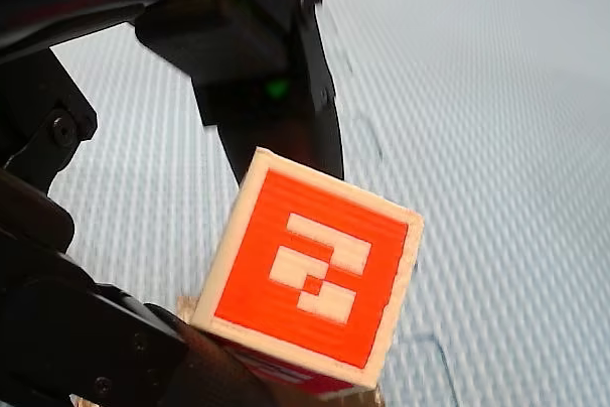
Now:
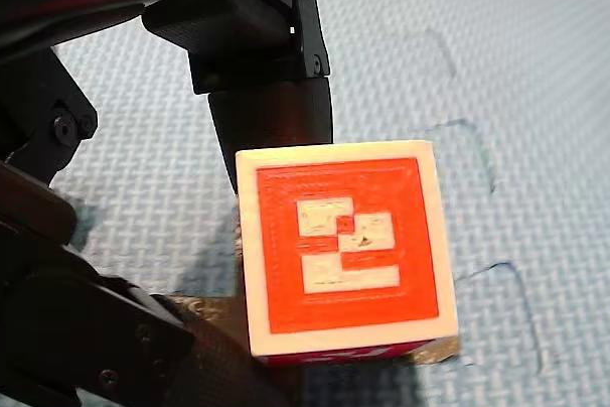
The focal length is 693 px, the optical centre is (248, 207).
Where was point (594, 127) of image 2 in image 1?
[518, 202]
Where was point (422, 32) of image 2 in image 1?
[352, 114]
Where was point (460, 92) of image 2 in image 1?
[387, 174]
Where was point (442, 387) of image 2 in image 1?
out of view
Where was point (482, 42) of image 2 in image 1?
[410, 122]
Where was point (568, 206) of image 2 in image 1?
[489, 279]
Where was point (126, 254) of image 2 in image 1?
hidden
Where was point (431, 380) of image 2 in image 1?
out of view
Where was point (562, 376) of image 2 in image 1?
out of view
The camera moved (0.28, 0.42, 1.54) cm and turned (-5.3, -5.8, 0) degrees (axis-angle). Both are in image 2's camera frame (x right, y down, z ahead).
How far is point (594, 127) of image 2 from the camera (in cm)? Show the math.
Same point in image 1: (518, 202)
Lens distortion: too large to triangulate
Depth: about 19.4 cm
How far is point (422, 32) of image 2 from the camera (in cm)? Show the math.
Same point in image 1: (352, 114)
Lens distortion: too large to triangulate
Depth: about 24.1 cm
